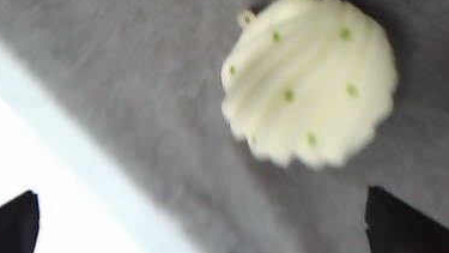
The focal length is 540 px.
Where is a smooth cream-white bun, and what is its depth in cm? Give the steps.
Pixel: (308, 72)
Opposite edges: (222, 79), (396, 79)
Apparent size = 396 - 222 = 174 px
Actual size ≈ 5.6 cm
Depth = focal length * actual size / apparent size = 540 * 5.6 / 174 = 17.4 cm
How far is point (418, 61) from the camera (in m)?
0.189
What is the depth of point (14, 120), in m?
0.220
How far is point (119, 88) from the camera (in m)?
0.210
